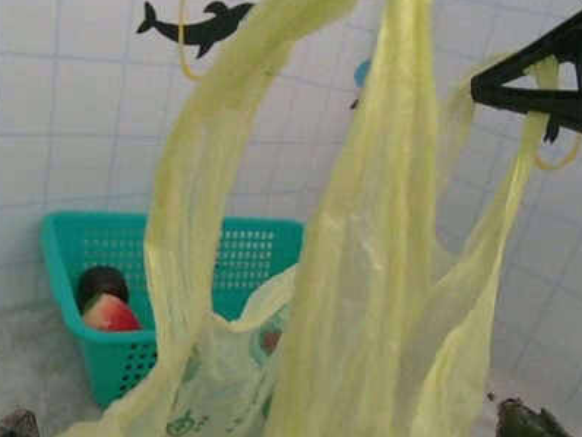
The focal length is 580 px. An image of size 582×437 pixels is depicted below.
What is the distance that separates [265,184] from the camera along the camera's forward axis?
88.3 cm

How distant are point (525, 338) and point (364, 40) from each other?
503 millimetres

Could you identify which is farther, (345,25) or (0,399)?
(345,25)

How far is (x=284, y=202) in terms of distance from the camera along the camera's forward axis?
0.930 m

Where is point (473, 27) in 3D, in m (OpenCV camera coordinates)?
(0.260, -0.274, 0.847)

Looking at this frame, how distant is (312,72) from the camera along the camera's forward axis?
85.7 centimetres

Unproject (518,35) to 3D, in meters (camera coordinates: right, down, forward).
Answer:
(0.308, -0.247, 0.803)

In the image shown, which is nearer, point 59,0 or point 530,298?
point 59,0

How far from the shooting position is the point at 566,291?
0.778m

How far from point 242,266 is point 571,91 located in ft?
1.688

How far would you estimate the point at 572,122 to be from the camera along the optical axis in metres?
0.338

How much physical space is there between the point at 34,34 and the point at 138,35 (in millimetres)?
118

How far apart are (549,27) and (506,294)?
1.199 ft

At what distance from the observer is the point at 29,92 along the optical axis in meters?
0.587

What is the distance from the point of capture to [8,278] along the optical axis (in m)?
0.647

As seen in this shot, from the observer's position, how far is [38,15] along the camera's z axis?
565 millimetres

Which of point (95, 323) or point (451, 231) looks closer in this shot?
point (95, 323)

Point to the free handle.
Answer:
(378, 181)
